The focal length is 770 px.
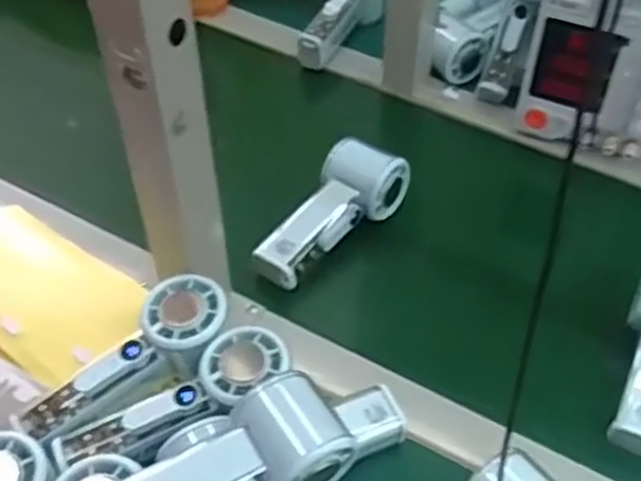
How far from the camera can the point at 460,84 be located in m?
0.804

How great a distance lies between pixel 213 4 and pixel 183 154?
471mm

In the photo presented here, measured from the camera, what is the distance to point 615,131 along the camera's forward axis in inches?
27.49

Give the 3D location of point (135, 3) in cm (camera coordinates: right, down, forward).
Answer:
(-9.3, -12.0, 40.1)

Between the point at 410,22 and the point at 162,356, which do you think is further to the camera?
the point at 410,22

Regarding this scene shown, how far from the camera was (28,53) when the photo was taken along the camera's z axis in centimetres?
103.8

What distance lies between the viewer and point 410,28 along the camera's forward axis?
29.17 inches

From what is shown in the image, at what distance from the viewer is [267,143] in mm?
1099

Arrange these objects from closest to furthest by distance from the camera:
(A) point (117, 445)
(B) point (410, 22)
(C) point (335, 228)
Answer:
(A) point (117, 445) → (C) point (335, 228) → (B) point (410, 22)

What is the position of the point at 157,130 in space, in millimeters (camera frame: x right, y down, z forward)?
(-97, -66, 471)

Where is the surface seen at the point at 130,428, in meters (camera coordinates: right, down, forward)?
(-0.118, 0.118, 0.492)

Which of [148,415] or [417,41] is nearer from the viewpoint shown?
[148,415]

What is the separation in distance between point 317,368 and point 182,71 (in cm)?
31.3

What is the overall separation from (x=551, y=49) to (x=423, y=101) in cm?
17.2

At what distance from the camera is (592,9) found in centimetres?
63.7

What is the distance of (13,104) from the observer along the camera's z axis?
3.494ft

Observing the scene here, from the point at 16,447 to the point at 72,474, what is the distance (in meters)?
0.041

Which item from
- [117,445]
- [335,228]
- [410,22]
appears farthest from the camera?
[410,22]

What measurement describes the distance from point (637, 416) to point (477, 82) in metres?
0.408

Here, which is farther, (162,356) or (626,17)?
(626,17)

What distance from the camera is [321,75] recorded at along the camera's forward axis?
2.794ft

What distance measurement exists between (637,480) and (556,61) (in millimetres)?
813

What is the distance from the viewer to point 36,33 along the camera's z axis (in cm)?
102.8
